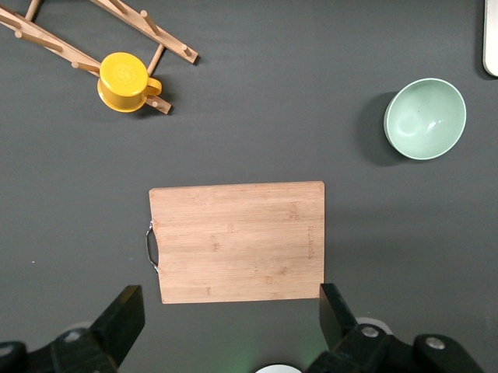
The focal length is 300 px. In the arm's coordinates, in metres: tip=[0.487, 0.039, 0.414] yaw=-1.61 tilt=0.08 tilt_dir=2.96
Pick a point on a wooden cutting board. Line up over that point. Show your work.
Wooden cutting board: pixel (238, 241)
Going straight down, the gripper lands at: (248, 186)
Error right in the picture ≈ -0.022 m
Error up in the picture ≈ -0.107 m
Picture right, in the arm's axes = (cos(yaw), sin(yaw)) = (cos(-1.61), sin(-1.61)) = (-0.039, -0.999)
Picture up, in the arm's axes = (-sin(yaw), cos(yaw)) = (0.999, -0.039)
Move = error right × picture right + error up × picture up = -0.022 × (-0.039, -0.999) + (-0.107) × (0.999, -0.039) = (-0.106, 0.026) m
Goal = tip + move = (0.487, 0.039) + (-0.106, 0.026) = (0.381, 0.065) m
Length of the move = √((-0.106)² + 0.026²) = 0.109 m
Already lined up (within 0.02 m)? 0.109 ≥ 0.02, so no
